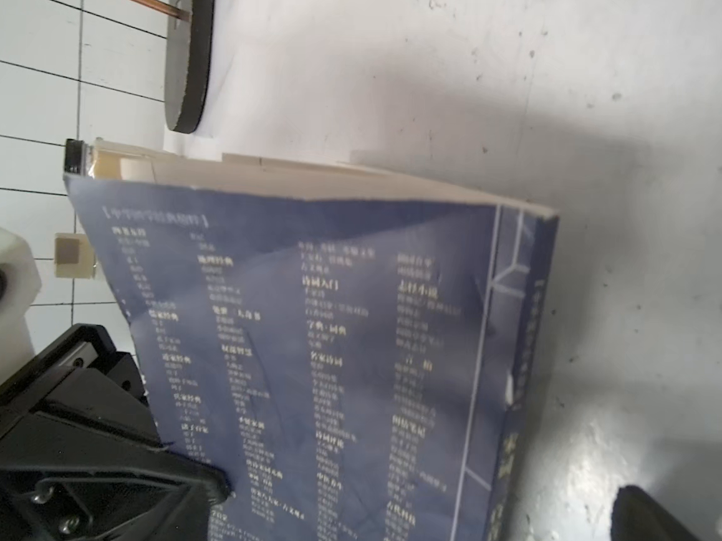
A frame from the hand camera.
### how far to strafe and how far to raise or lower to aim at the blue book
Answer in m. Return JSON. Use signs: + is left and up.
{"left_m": 0.021, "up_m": 0.033}

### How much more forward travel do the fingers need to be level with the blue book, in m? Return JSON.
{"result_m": 0.031}

